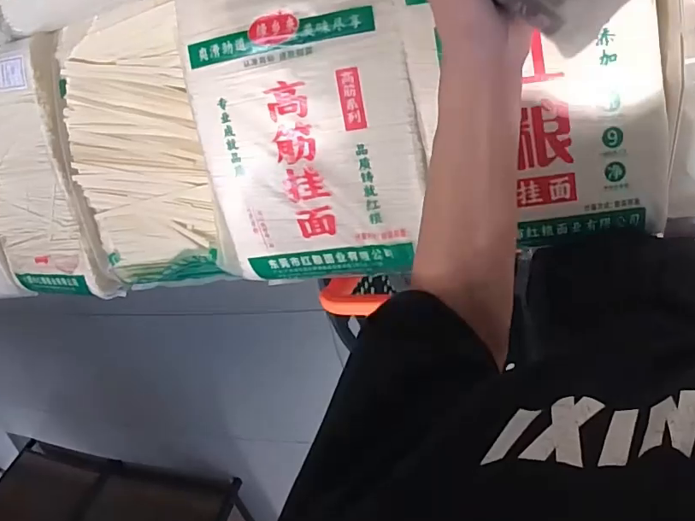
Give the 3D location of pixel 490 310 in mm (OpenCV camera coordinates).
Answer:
(108, 39, 392)

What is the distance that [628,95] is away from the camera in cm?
40.1

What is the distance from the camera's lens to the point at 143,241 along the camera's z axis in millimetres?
676

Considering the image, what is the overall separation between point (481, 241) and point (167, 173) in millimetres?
417

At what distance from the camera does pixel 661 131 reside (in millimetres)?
413

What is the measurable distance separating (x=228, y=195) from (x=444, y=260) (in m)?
0.291

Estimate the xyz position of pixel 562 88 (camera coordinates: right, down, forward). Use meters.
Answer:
(0.185, -0.153, 0.418)

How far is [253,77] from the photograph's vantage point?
1.625 ft

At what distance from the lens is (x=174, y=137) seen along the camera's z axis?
0.595 meters

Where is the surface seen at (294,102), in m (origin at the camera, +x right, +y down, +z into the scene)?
(-0.057, -0.151, 0.500)

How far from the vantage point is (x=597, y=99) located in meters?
0.413

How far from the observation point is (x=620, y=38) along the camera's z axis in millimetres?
381

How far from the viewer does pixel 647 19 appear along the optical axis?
37.1 centimetres

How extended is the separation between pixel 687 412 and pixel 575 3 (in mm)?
245

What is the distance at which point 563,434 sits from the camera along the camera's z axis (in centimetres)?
25.9

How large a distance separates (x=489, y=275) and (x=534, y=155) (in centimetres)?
14.7
